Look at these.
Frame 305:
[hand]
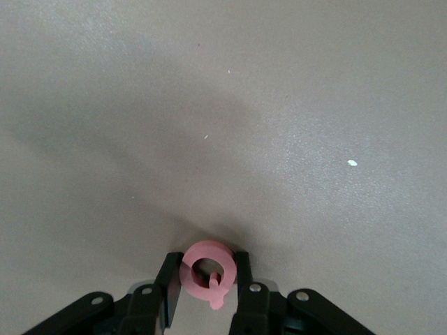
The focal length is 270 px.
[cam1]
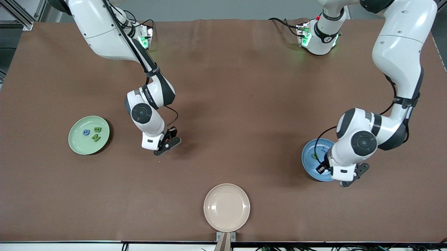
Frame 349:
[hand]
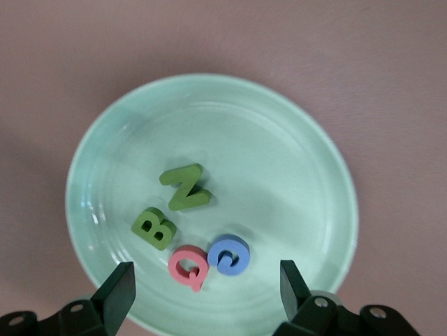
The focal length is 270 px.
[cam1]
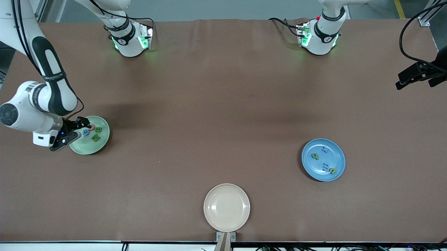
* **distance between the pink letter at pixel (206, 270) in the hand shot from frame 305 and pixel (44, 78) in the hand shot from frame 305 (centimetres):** 13.8
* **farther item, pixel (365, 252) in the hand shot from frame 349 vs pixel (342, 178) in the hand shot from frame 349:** pixel (365, 252) in the hand shot from frame 349
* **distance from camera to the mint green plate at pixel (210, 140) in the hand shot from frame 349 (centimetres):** 18.7
